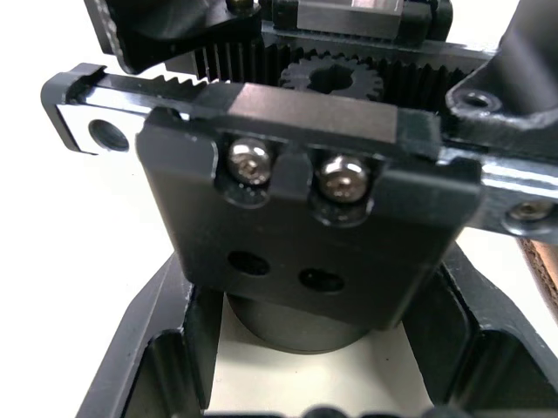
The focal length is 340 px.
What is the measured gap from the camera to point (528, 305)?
9.6 cm

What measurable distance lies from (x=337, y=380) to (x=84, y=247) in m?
0.083

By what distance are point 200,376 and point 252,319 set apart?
0.016 meters

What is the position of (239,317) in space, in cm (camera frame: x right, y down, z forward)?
(-1.0, 2.7, 8.4)

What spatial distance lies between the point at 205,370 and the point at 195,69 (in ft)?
0.191

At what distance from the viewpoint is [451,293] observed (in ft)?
0.204

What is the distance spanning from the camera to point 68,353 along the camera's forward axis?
0.281 ft

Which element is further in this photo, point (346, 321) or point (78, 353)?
point (78, 353)

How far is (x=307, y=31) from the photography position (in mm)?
63

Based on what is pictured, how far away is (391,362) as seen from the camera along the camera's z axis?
0.085m

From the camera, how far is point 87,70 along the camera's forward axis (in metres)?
0.056

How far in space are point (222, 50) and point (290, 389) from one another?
75 mm

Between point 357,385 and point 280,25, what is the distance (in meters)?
0.081

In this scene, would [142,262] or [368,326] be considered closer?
[368,326]

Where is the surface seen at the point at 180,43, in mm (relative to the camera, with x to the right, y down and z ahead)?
(-16, -26, 54)

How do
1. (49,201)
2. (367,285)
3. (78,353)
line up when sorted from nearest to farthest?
(367,285) → (78,353) → (49,201)

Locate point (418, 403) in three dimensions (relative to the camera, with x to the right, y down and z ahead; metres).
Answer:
(0.032, 0.046, 0.079)

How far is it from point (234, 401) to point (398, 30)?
8.4cm

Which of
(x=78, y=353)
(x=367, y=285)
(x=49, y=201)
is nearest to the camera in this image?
(x=367, y=285)

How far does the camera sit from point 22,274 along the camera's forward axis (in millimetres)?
100

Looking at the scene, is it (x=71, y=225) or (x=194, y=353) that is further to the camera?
(x=71, y=225)

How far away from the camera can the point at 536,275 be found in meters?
0.101

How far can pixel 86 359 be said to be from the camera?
8.5 centimetres
